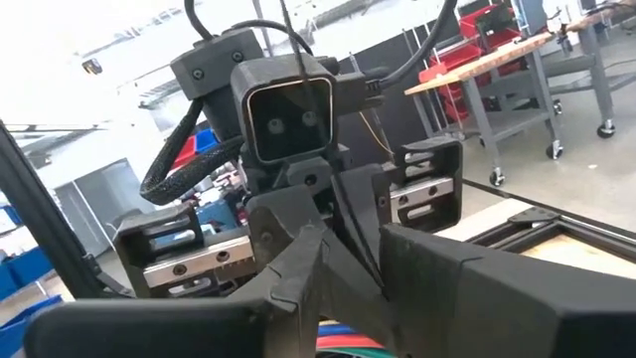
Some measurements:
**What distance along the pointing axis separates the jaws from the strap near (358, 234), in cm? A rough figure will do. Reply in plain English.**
About 2 cm, forward only.

